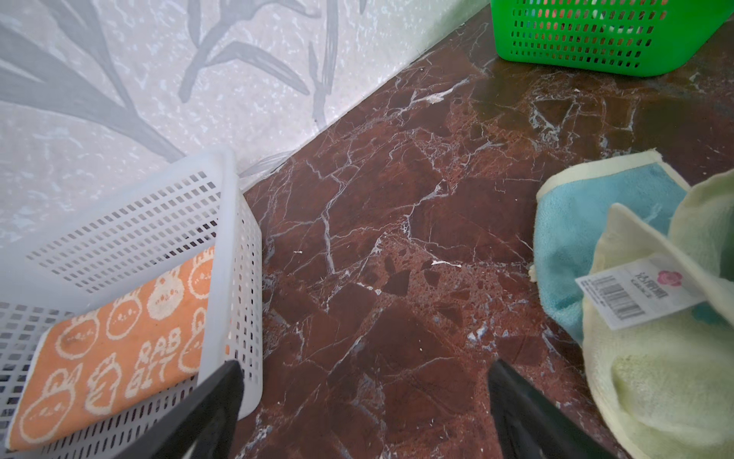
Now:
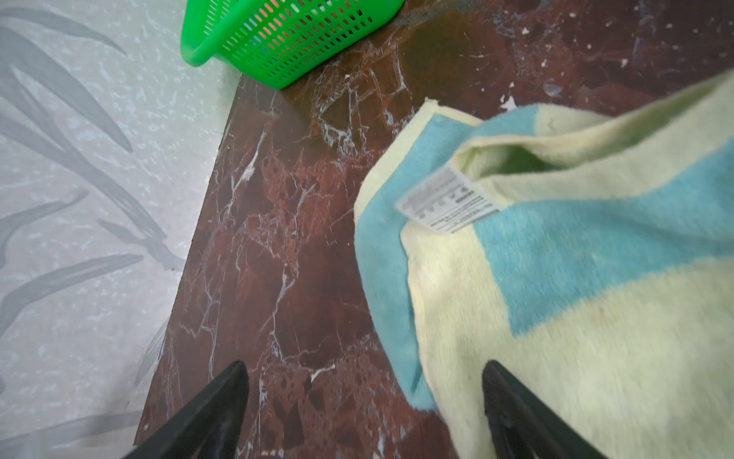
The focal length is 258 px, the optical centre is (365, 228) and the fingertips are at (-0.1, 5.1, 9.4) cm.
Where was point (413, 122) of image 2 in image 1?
[630, 156]
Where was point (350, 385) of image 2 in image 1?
[470, 284]
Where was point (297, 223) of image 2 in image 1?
[470, 160]
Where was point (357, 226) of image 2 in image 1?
[548, 192]
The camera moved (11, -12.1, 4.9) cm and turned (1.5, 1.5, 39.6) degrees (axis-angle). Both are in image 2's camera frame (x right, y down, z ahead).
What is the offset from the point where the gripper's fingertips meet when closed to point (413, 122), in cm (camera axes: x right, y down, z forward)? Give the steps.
Match in image 1: (630, 156)
Lens distortion: small
Corrected for the turn = (630, 156) rotated by (-1.5, -1.5, -39.6) degrees = (514, 20)
Parallax in y = 20 - 122 = -102 px
Pixels from centre = 20 - 228 = -208 px
Depth = (focal length * move down - pixels from centre * move ahead) / parallax = (258 * (-12.1) - (-208) * 4.9) / (-102) = (-3121.8 - (-1019.2)) / (-102) = -2102.6 / (-102) = 20.6 cm
Right of the camera ≈ 3.8 cm
Down from the camera ≈ -7.9 cm
From the fingertips = (right, down, depth) - fingertips = (3.8, -7.9, 20.6) - (-0.1, 5.1, 9.4) = (3.9, -13.0, 11.2) cm
Would the fingertips close on that exact spot? no
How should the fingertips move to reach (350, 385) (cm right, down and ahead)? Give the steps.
Match in image 1: (470, 284)
Lens distortion: small
Corrected for the turn = (470, 284) rotated by (-1.5, -1.5, -39.6) degrees = (477, 213)
Parallax in y = 213 - 385 = -172 px
Pixels from centre = 213 - 228 = -15 px
Depth = (focal length * move down - pixels from centre * move ahead) / parallax = (258 * (-12.1) - (-15) * 4.9) / (-172) = (-3121.8 - (-73.5)) / (-172) = -3048.3 / (-172) = 17.7 cm
Right of the camera ≈ -1.0 cm
Down from the camera ≈ 10.1 cm
From the fingertips = (right, down, depth) - fingertips = (-1.0, 10.1, 17.7) - (-0.1, 5.1, 9.4) = (-0.9, 5.0, 8.3) cm
Would the fingertips close on that exact spot? no
